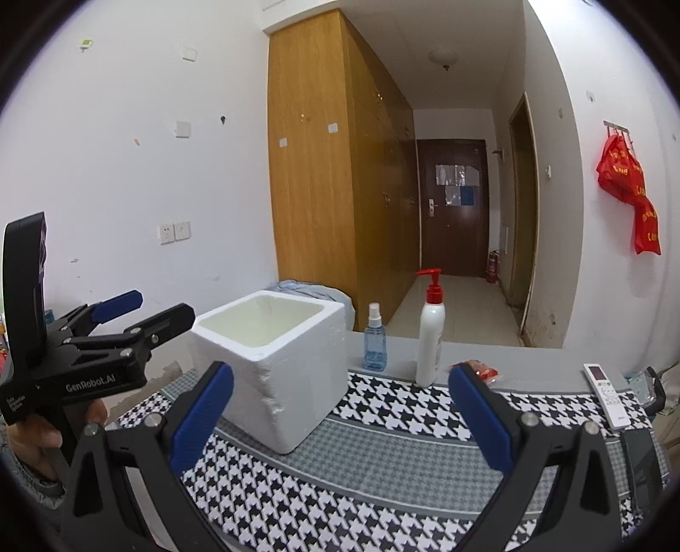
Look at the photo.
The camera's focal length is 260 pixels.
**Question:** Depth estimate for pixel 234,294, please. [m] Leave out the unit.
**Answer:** 1.435

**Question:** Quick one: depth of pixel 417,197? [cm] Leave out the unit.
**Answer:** 343.9

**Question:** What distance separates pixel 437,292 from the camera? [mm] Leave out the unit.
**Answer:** 379

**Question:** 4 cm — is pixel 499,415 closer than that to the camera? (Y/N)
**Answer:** N

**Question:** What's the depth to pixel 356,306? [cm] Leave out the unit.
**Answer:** 161.8

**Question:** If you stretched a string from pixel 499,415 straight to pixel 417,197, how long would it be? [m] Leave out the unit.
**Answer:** 3.777

